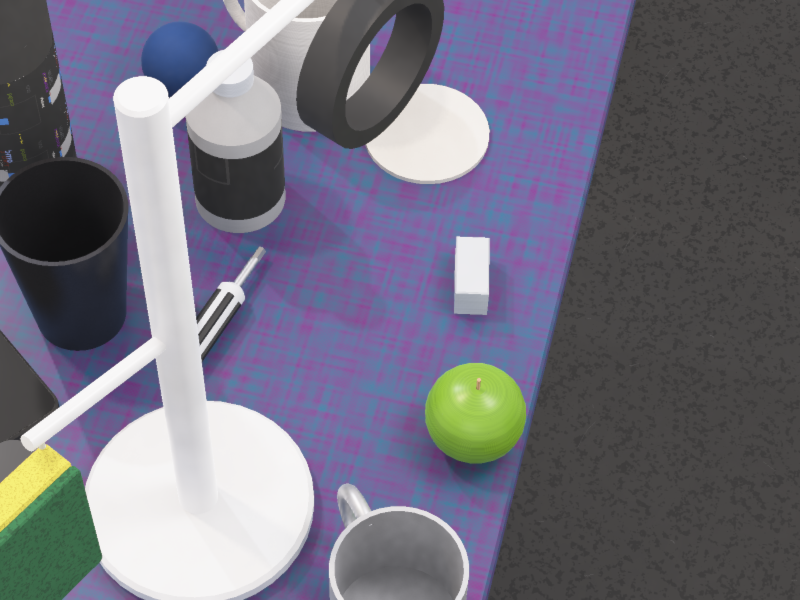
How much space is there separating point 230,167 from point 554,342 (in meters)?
1.097

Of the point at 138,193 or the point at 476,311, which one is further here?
the point at 476,311

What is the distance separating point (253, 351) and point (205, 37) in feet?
0.800

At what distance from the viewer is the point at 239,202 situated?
4.139ft

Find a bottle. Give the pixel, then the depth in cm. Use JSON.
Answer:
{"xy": [238, 153], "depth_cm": 121.9}

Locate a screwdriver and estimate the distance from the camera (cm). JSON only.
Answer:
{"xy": [223, 306], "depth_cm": 123.0}

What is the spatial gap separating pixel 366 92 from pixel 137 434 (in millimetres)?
292

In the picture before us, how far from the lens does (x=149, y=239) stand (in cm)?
91.5

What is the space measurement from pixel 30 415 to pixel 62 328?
60 millimetres

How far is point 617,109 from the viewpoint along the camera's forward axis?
2.491 metres

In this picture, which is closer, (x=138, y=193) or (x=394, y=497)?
(x=138, y=193)

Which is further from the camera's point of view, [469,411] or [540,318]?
[540,318]

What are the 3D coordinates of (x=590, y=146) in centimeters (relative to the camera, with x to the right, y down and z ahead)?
(13.8, -11.1, 134.1)

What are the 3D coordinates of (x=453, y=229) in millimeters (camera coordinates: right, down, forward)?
(37, -49, 1296)

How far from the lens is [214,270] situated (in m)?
1.272

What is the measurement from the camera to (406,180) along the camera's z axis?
1.318m

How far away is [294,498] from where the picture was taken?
115.6cm

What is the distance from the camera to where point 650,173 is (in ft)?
7.970

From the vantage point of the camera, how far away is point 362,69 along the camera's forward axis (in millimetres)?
1323
